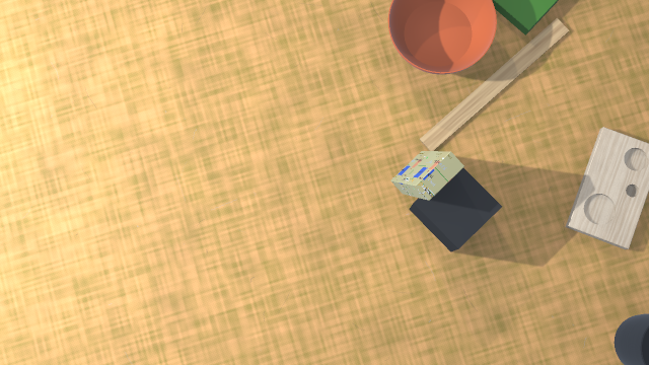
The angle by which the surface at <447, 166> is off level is 14 deg.
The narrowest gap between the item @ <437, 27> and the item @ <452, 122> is 27 millimeters.
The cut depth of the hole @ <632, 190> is 8 millimeters.
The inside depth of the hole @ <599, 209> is 3 millimeters.
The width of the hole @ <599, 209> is 29 millimeters.
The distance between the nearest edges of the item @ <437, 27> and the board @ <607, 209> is 131 millimeters.
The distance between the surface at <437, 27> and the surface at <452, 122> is 93 millimeters.
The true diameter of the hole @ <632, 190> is 12 millimeters.
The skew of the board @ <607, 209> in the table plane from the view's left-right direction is 68 deg.
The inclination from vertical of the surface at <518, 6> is 90 deg.
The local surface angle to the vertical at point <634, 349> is 0 deg.
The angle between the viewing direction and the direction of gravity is 8 deg.
